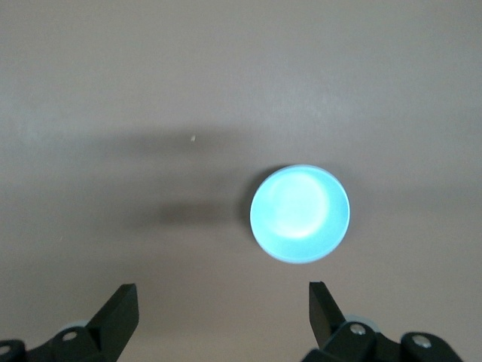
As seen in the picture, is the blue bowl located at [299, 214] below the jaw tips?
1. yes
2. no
2.
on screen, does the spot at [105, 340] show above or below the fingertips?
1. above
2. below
2.
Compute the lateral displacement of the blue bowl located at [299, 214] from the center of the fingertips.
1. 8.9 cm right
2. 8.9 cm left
1.
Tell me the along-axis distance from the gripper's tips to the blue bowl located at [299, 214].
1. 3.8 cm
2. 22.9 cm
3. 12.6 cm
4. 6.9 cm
2.
